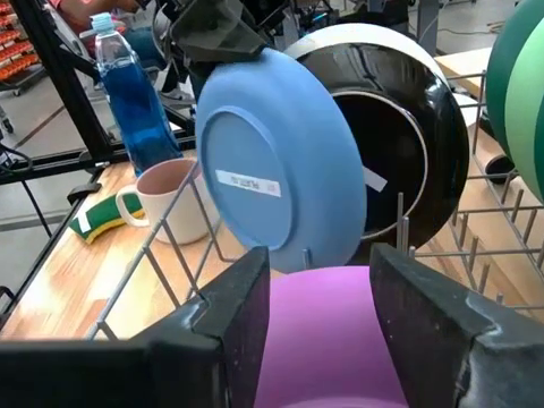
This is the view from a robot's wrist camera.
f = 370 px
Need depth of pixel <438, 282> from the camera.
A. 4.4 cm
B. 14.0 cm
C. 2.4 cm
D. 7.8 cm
D.
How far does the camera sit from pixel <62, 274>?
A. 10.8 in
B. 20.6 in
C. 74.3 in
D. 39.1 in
B.
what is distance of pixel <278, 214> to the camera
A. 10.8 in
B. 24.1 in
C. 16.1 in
A.
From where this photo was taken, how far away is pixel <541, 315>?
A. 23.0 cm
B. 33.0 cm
B.
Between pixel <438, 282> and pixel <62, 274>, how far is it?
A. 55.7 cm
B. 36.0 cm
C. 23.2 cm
A.
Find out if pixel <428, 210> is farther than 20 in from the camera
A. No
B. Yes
A.
